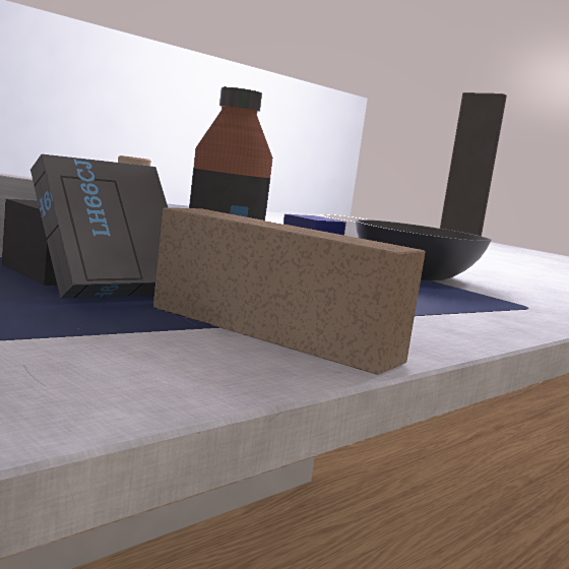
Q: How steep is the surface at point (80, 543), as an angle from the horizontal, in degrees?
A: approximately 90°
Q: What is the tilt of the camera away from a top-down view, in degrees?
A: approximately 80°
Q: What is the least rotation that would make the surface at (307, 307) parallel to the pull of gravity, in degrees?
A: approximately 0°
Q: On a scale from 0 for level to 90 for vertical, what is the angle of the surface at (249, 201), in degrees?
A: approximately 90°
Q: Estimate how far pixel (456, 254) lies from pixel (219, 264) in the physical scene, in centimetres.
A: approximately 35.1 centimeters
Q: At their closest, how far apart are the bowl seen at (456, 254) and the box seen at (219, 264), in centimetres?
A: approximately 28.0 centimeters
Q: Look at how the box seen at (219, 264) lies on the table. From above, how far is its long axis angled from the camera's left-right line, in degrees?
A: approximately 33°
